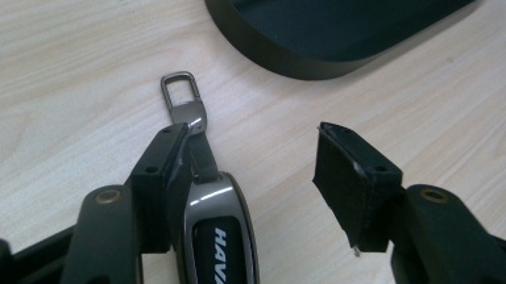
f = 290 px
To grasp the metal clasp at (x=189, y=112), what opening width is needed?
19 mm
